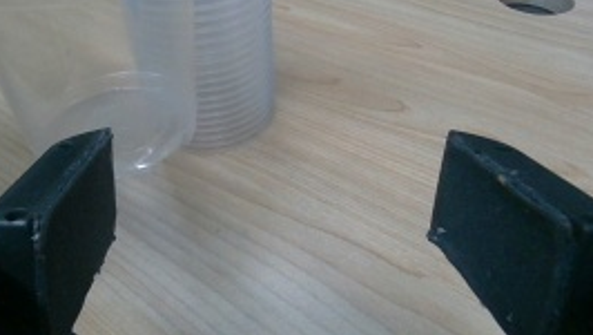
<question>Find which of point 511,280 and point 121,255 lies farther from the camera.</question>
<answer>point 121,255</answer>
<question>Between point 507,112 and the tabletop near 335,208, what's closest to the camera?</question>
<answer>the tabletop near 335,208</answer>
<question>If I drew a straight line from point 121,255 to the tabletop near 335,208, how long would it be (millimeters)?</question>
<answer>96 millimetres</answer>
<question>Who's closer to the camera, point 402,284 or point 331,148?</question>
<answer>point 402,284</answer>
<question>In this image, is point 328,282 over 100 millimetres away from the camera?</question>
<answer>yes</answer>
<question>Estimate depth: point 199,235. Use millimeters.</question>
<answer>210 millimetres</answer>
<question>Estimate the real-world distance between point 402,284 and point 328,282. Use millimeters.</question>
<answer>28 millimetres</answer>
